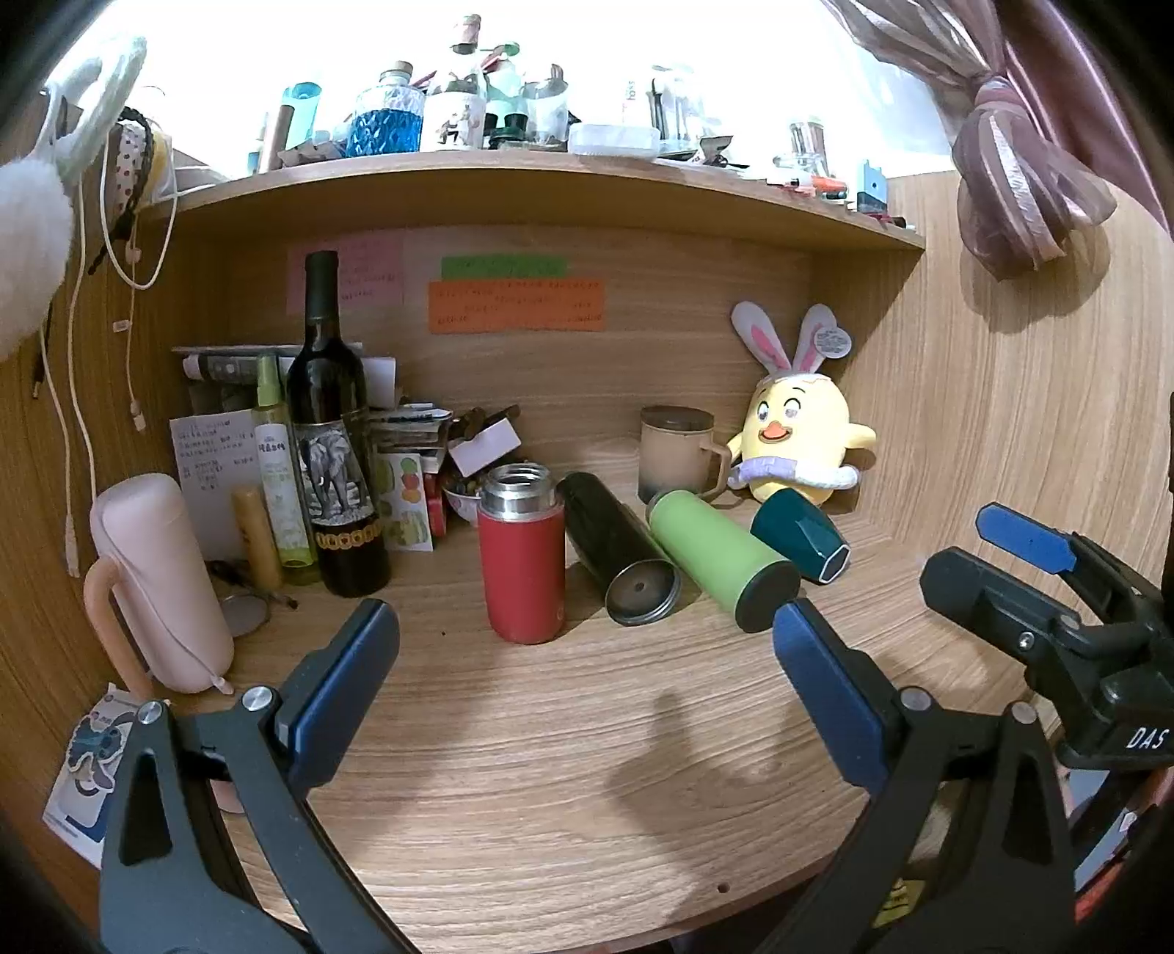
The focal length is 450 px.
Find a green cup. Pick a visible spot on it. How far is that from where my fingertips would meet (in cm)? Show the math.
Where the fingertips would meet: pixel (586, 593), depth: about 13.1 cm
Green cup: pixel (735, 568), depth: about 33.0 cm
Forward = object depth - fingertip depth = 33.0 - 13.1 = 19.9 cm
Right of the fingertips: about 11.5 cm
Down from the fingertips: about 3.7 cm
Distance = sqrt(forward^2 + right^2 + down^2) = sqrt(19.9^2 + 11.5^2 + 3.7^2) = 23.3 cm
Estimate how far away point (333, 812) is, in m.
0.165
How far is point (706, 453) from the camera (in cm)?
51.6
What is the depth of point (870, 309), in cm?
46.7
